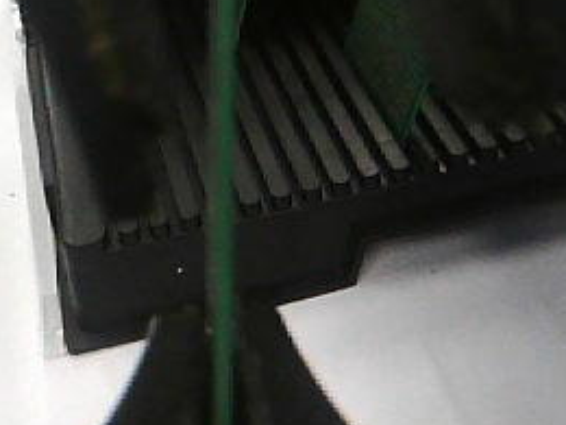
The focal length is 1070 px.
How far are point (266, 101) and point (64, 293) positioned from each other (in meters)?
0.091

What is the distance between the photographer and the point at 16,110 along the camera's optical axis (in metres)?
0.413

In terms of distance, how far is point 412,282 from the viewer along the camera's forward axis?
34.4 centimetres

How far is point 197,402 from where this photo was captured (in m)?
0.094

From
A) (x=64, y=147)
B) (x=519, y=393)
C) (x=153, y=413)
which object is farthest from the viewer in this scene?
(x=64, y=147)

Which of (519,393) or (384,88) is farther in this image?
(384,88)

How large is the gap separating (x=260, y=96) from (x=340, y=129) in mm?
33

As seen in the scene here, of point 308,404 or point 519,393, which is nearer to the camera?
point 308,404

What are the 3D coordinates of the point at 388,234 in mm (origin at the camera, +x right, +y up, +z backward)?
(34, -7, -351)

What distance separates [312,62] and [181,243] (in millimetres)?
91

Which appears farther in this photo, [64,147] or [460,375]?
[64,147]

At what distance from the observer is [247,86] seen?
0.365m

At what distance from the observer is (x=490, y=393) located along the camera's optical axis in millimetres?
317

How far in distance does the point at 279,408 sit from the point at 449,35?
0.037 m

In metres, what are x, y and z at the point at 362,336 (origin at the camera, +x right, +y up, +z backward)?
(0.024, -0.037, -0.331)

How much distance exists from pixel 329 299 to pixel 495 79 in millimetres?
243

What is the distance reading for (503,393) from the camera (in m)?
0.317

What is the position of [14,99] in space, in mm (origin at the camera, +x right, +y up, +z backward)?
(-107, 45, -418)

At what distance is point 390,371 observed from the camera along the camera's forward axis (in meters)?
0.323

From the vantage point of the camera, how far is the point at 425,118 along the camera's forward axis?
0.343 m

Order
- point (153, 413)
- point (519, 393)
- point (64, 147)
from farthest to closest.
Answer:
point (64, 147)
point (519, 393)
point (153, 413)

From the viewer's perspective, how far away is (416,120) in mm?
346

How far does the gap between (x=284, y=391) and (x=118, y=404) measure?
0.047ft
